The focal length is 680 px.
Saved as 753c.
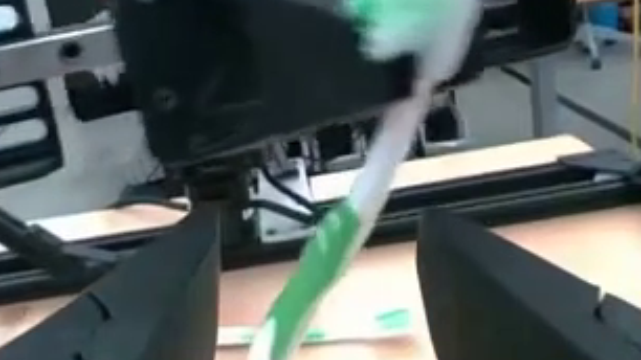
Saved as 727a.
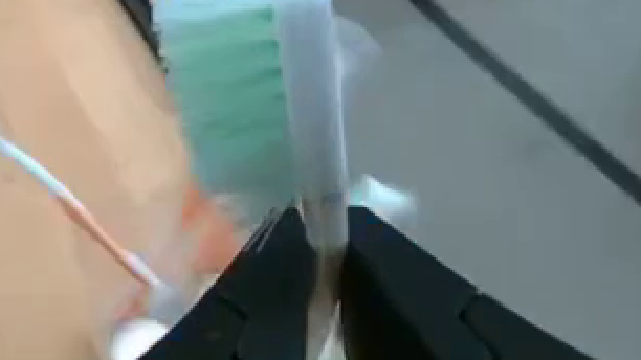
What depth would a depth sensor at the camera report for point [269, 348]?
Its depth is about 6.3 centimetres.
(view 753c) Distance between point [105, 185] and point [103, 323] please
Best guess: 321.8 centimetres.
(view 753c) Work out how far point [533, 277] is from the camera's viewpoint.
I'd estimate 8.2 centimetres.
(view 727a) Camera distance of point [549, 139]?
Maybe 166.9 centimetres.
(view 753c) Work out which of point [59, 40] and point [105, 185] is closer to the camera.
It looks like point [59, 40] is nearer.
